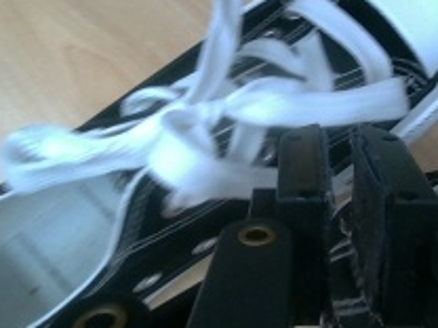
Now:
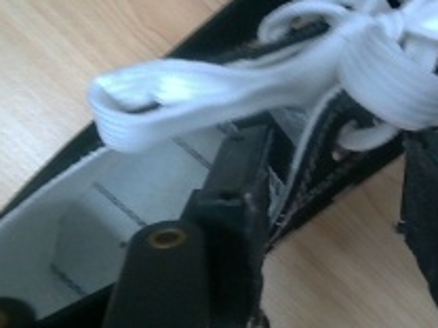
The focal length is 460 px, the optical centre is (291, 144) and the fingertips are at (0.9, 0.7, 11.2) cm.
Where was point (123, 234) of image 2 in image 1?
[33, 282]
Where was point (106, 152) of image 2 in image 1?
[10, 196]
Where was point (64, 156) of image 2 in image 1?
out of view
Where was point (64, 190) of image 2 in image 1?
out of view
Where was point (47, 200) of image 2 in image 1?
out of view
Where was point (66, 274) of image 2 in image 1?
out of view
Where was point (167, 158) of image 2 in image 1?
[80, 213]
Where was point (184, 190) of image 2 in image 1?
[92, 243]
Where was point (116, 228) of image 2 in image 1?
[30, 275]
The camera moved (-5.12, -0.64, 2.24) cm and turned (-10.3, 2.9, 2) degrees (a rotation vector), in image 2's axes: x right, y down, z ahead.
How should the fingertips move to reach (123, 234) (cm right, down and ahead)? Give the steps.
In image 1: (33, 282)
Lens distortion: small
Corrected for the turn = (33, 282) rotated by (10.3, -2.9, -2) degrees = (16, 207)
Shift in x = 16 - 123 = -107 px
Pixels from centre = 16 - 291 = -275 px
Depth = (focal length * move right - pixels from centre * move ahead) / shift = (460 * (-5.12) - (-275) * 2.24) / (-107) = (-2355.2 - (-616)) / (-107) = -1739.2 / (-107) = 16.3 cm
Right of the camera = (x - centre x) * depth / focal length = (123 - 291) * 16.3 / 460 = -6.0 cm
Down from the camera = (y - centre y) * depth / focal length = (234 - 144) * 16.3 / 460 = 3.2 cm
Offset = (right, down, depth) - fingertips = (-6.0, 3.2, 16.3) - (0.9, 0.7, 11.2) = (-6.9, 2.5, 5.1) cm
Is that point where the fingertips would close? no
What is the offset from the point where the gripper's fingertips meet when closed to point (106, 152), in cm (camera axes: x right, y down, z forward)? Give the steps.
In image 1: (10, 196)
Lens distortion: small
Corrected for the turn = (10, 196) rotated by (10.3, -2.9, -2) degrees = (-21, 124)
Shift in x = -21 - 106 = -127 px
Pixels from centre = -21 - 291 = -312 px
Depth = (focal length * move right - pixels from centre * move ahead) / shift = (460 * (-5.12) - (-312) * 2.24) / (-127) = (-2355.2 - (-698.88)) / (-127) = -1656.32 / (-127) = 13.0 cm
Right of the camera = (x - centre x) * depth / focal length = (106 - 291) * 13.0 / 460 = -5.2 cm
Down from the camera = (y - centre y) * depth / focal length = (152 - 144) * 13.0 / 460 = 0.2 cm
Offset = (right, down, depth) - fingertips = (-5.2, 0.2, 13.0) - (0.9, 0.7, 11.2) = (-6.1, -0.5, 1.8) cm
Is that point where the fingertips would close? no
